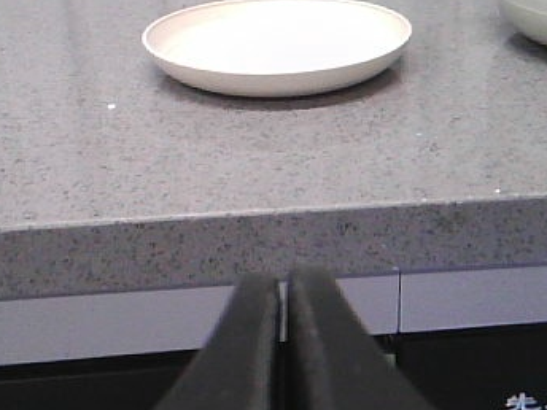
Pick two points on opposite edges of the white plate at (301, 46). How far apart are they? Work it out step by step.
Actual span ≈ 18.5 cm
Opposite edges: (145, 46), (404, 46)
Span in pixels = 404 - 145 = 259 px
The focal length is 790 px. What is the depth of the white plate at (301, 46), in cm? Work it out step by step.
Distance = focal length * actual span / span in pixels = 790 * 18.5 / 259 = 56.4 cm
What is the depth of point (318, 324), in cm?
9.7
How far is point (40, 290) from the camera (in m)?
0.395
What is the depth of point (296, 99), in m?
0.518
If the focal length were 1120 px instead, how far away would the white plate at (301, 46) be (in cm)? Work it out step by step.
Distance = focal length * actual span / span in pixels = 1120 * 18.5 / 259 = 80.0 cm
